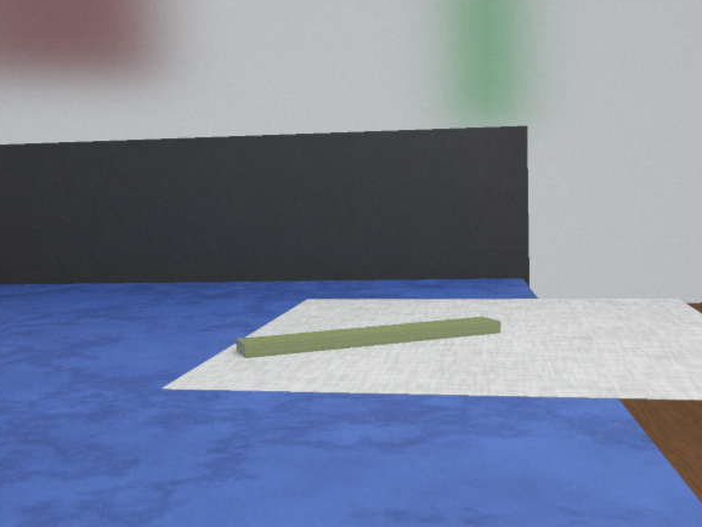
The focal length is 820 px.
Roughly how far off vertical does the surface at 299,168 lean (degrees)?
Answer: approx. 0 deg
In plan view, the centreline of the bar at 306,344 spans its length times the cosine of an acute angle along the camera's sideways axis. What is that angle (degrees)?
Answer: approx. 21 deg
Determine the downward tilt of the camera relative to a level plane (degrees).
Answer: approx. 5 deg
